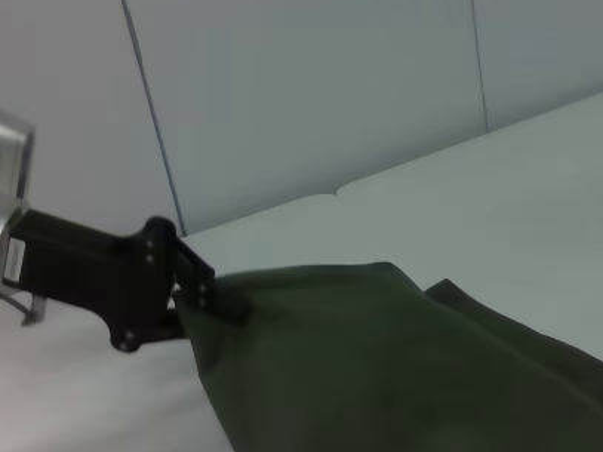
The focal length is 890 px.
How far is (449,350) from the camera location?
56.2 centimetres

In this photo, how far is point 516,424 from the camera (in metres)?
0.492

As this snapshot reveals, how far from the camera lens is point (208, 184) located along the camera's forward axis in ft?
3.077

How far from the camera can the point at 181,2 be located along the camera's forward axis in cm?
86.7

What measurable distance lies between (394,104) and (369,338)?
0.460 metres

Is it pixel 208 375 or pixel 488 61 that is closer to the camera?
pixel 208 375

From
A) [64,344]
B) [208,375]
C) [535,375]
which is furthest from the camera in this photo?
[64,344]

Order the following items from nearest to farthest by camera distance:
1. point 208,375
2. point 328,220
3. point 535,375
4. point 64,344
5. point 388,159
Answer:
1. point 535,375
2. point 208,375
3. point 64,344
4. point 328,220
5. point 388,159

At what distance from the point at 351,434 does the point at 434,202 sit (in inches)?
15.17

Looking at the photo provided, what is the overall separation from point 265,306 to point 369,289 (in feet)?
0.253

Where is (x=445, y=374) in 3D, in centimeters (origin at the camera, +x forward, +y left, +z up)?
(54.2, -8.7, -9.0)

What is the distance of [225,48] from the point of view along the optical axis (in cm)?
89.9

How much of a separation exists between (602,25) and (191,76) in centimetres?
51.8

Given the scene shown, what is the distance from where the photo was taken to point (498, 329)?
0.590 meters

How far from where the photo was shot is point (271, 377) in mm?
580

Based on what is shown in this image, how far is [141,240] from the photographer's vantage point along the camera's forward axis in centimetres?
55.5

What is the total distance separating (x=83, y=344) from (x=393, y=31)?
472 mm

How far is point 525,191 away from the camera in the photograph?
0.833 m

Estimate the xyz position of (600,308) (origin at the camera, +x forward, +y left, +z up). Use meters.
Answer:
(0.599, -0.203, -0.057)

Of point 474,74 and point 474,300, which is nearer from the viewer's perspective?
point 474,300

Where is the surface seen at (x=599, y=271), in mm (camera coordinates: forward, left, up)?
(649, -219, -34)

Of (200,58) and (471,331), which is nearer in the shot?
(471,331)

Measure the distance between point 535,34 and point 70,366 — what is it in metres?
0.656
